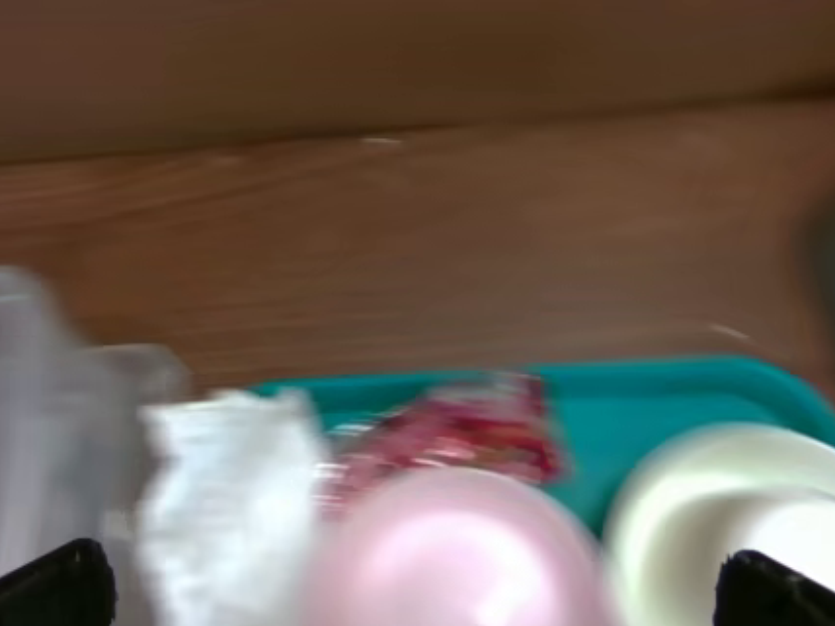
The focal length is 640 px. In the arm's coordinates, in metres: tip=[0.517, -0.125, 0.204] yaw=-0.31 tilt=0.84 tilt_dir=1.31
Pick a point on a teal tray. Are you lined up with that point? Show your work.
Teal tray: at (625, 402)
Where the gripper would land, going straight down: (436, 598)
Error right in the picture ≈ 0.092 m
Error up in the picture ≈ 0.089 m
Picture right, in the arm's axes = (cos(yaw), sin(yaw)) = (cos(-0.31), sin(-0.31)) = (0.952, -0.305)
Picture up, in the arm's axes = (-sin(yaw), cos(yaw)) = (0.305, 0.952)
Move = error right × picture right + error up × picture up = 0.092 × (0.952, -0.305) + 0.089 × (0.305, 0.952) = (0.115, 0.057) m
Goal = tip + move = (0.517, -0.125) + (0.115, 0.057) = (0.632, -0.068) m
Distance to move = √(0.115² + 0.057²) = 0.128 m
Lined up (within 0.02 m)? 0.128 ≥ 0.02, so no
